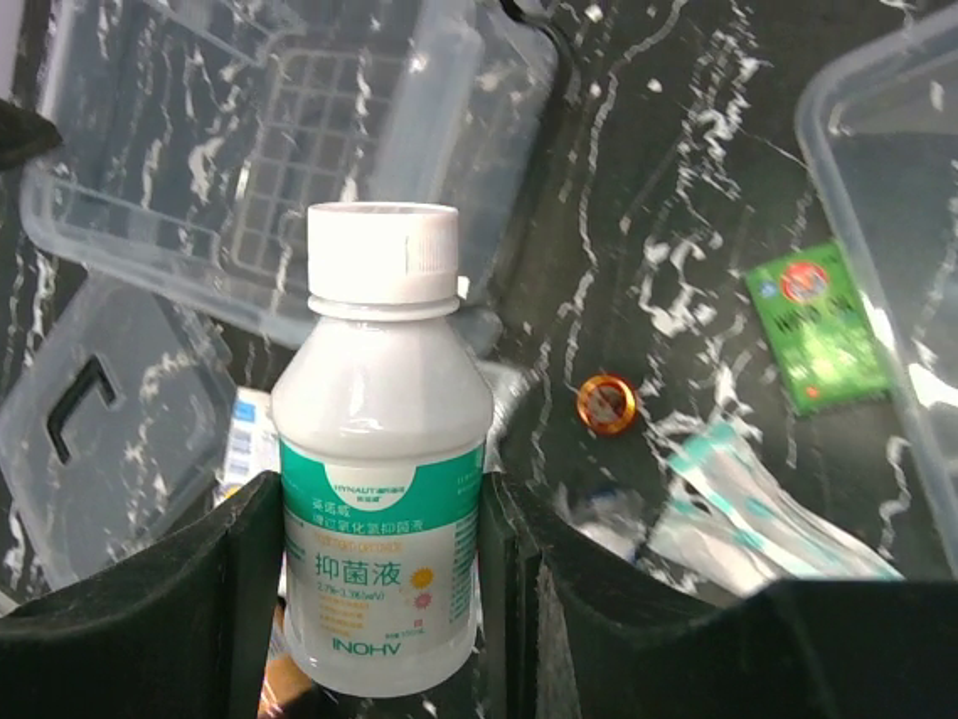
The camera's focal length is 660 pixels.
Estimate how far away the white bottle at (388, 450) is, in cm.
12.9
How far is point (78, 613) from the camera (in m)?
0.068
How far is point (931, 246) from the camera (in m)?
0.237
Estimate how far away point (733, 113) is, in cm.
27.2
